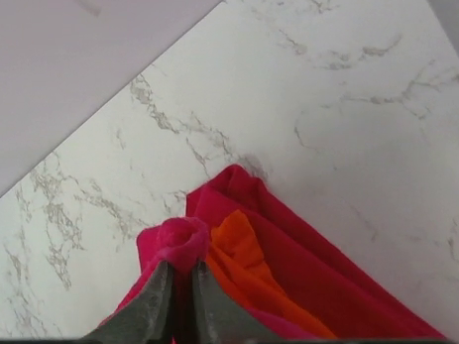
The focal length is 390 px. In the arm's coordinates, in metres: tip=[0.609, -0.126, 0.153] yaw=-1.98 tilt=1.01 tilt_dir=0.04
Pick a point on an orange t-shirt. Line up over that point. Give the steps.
Orange t-shirt: pixel (247, 255)
Where the gripper would land: (286, 248)
Error right in the image ≈ -0.023 m
Error up in the image ≈ -0.005 m
Image right, in the arm's axes = (cos(yaw), sin(yaw)) = (cos(-1.98), sin(-1.98)) = (-0.398, -0.917)
Image up, in the arm's axes = (-sin(yaw), cos(yaw)) = (0.917, -0.398)
Move = error right × image right + error up × image up = -0.023 × (-0.398, -0.917) + (-0.005) × (0.917, -0.398) = (0.005, 0.023) m
Goal = tip + move = (0.609, -0.126) + (0.005, 0.023) = (0.614, -0.103) m
Length of the move = √(0.005² + 0.023²) = 0.024 m
Lined up before the move (within 0.02 m)? 0.024 ≥ 0.02, so no
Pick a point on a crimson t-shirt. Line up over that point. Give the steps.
Crimson t-shirt: pixel (339, 279)
Where the gripper would land: (286, 248)
Error right in the image ≈ 0.031 m
Error up in the image ≈ -0.017 m
Image right, in the arm's axes = (cos(yaw), sin(yaw)) = (cos(-1.98), sin(-1.98)) = (-0.398, -0.917)
Image up, in the arm's axes = (-sin(yaw), cos(yaw)) = (0.917, -0.398)
Move = error right × image right + error up × image up = 0.031 × (-0.398, -0.917) + (-0.017) × (0.917, -0.398) = (-0.028, -0.022) m
Goal = tip + move = (0.609, -0.126) + (-0.028, -0.022) = (0.581, -0.148) m
Length of the move = √((-0.028)² + (-0.022)²) = 0.036 m
Lined up before the move (within 0.02 m)? 0.036 ≥ 0.02, so no
